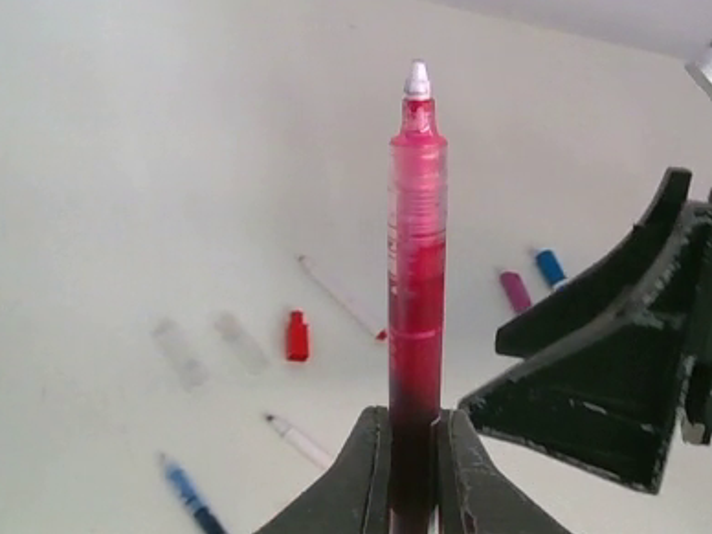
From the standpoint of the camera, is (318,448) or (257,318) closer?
(318,448)

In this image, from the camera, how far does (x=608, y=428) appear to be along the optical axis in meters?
0.245

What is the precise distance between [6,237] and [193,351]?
0.433ft

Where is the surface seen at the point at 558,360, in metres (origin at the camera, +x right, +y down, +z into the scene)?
(0.073, 0.034, 0.250)

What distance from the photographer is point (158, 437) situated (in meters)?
0.413

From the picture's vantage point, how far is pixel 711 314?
0.220 meters

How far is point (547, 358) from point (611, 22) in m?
0.750

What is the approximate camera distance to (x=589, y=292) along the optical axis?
0.335 metres

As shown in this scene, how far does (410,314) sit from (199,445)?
33.1 centimetres

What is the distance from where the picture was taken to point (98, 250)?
0.473 metres

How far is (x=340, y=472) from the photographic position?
0.104 m

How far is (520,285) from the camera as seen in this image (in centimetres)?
57.2

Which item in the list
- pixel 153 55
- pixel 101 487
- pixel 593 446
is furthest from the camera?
pixel 153 55

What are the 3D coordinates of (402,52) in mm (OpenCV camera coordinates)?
(47, -206, 712)

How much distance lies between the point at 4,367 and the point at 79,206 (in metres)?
0.124

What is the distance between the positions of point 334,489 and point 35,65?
53.1cm

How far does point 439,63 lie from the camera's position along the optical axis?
725 mm

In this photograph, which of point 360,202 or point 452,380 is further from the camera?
point 360,202

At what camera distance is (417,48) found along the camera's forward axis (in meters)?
0.725

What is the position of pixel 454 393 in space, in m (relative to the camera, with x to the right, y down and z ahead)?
(0.070, 0.090, 0.498)

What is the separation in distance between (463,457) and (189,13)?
0.602 meters

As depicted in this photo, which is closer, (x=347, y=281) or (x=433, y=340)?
(x=433, y=340)

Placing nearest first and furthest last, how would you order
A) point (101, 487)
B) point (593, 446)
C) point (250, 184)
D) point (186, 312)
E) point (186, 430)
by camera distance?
point (593, 446) → point (101, 487) → point (186, 430) → point (186, 312) → point (250, 184)
